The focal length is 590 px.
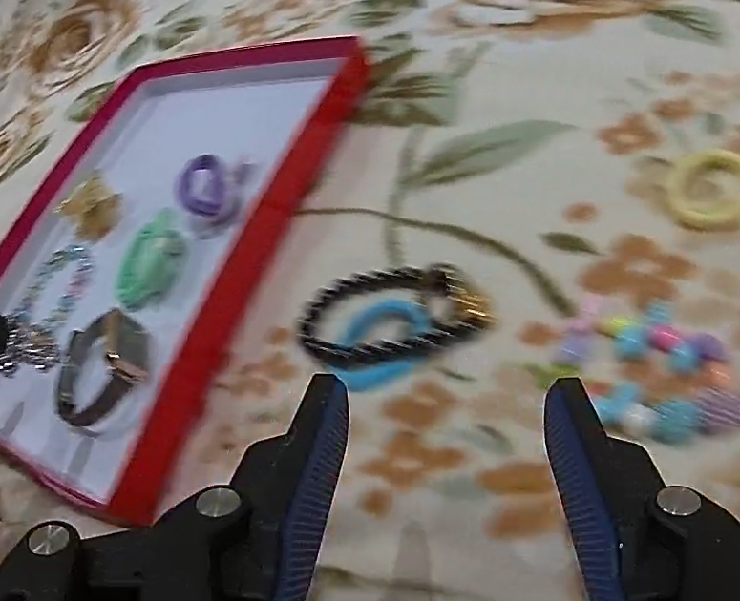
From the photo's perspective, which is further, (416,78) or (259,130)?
(259,130)

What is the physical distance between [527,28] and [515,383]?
21.9cm

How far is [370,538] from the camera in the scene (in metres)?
0.169

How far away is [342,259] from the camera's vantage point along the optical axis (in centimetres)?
26.3

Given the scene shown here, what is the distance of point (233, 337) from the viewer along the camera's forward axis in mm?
260

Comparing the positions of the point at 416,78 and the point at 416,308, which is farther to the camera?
the point at 416,78

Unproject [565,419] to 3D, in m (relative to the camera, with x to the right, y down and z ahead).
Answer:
(0.036, 0.023, 0.103)

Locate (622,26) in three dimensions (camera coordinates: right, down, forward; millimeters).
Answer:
(134, -147, 270)

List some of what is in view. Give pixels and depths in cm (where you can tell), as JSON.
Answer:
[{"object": "tray", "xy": [237, 311], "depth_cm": 26.1}, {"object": "yellow hair tie", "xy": [708, 176]}, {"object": "black bead bracelet", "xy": [397, 311]}]

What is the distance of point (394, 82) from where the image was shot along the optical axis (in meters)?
0.329

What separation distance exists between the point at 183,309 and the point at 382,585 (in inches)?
7.02

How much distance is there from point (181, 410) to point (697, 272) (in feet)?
0.681

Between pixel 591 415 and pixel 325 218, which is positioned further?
pixel 325 218

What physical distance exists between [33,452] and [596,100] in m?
0.338

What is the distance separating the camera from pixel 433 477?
6.90 inches

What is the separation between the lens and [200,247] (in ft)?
1.008

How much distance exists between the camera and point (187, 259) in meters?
0.306

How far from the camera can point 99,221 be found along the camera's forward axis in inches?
13.71
